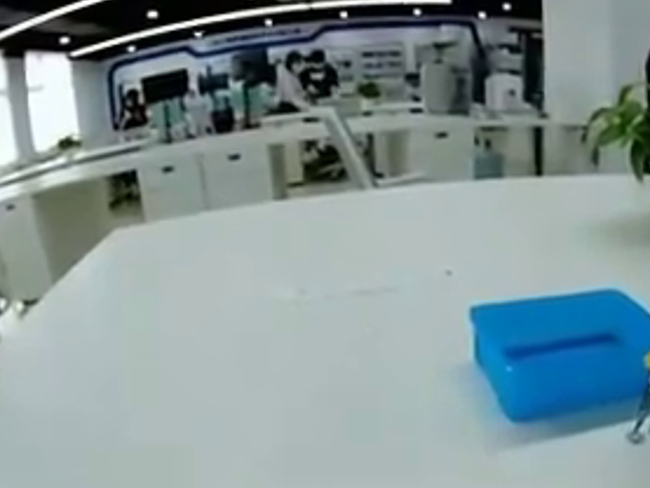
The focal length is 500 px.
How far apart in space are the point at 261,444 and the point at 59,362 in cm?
33.9

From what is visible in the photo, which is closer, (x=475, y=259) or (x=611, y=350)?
(x=611, y=350)

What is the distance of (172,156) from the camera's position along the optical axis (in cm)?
262.5

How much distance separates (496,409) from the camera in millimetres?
379

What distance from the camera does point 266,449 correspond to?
375 mm

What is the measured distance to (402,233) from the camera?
84.6 cm

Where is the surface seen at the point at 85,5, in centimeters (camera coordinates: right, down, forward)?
(-251.7, -244.7, 425.1)

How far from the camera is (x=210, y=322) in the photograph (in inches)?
24.01

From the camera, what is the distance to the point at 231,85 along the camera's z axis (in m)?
5.307

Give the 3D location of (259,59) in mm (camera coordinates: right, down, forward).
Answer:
(-788, -2066, 5310)

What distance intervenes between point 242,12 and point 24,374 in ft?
18.059

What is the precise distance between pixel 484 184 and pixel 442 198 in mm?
155

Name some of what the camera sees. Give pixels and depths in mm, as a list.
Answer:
- table [271,470]: 351 mm

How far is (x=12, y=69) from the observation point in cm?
464.8

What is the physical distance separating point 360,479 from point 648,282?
48.2 centimetres

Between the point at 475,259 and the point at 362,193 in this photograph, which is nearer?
the point at 475,259

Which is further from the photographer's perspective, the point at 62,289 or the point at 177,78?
the point at 177,78

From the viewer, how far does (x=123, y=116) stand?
5532 mm
